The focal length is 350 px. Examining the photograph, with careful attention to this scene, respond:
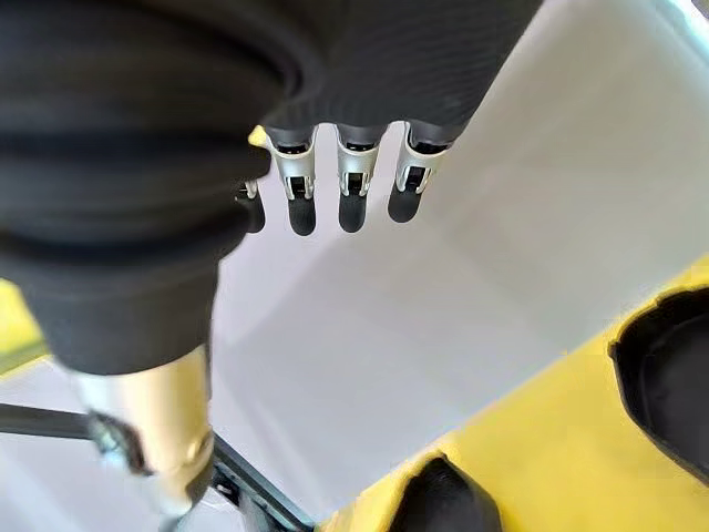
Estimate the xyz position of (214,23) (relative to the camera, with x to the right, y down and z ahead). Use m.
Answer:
(-0.016, -0.033, 0.044)

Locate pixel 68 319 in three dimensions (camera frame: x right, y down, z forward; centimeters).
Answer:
(-4.6, 0.6, 5.9)

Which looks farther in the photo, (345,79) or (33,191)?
(345,79)

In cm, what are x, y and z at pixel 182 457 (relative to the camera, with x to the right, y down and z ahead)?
(-3.8, 4.2, 8.5)

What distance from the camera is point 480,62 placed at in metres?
0.072

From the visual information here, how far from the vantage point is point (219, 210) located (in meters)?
0.061

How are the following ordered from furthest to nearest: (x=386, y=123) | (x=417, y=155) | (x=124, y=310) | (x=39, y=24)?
(x=417, y=155) → (x=386, y=123) → (x=124, y=310) → (x=39, y=24)

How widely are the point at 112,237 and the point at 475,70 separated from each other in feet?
0.252

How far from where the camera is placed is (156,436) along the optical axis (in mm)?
78

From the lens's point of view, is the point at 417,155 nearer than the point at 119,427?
No

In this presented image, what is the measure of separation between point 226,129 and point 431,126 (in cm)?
7.5

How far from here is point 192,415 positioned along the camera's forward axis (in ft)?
0.269

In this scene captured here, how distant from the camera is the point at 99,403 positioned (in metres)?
0.073

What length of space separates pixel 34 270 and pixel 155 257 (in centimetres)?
1.6

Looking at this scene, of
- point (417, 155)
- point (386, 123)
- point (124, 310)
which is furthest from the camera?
point (417, 155)

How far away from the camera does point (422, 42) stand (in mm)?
65

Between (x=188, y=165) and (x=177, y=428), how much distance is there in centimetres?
6.0

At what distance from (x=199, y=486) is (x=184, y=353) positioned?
0.151ft

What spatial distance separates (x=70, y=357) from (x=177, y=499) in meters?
0.048

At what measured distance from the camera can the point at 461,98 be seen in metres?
0.082

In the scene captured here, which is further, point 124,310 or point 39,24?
point 124,310

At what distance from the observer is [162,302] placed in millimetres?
62

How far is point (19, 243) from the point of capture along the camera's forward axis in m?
0.050
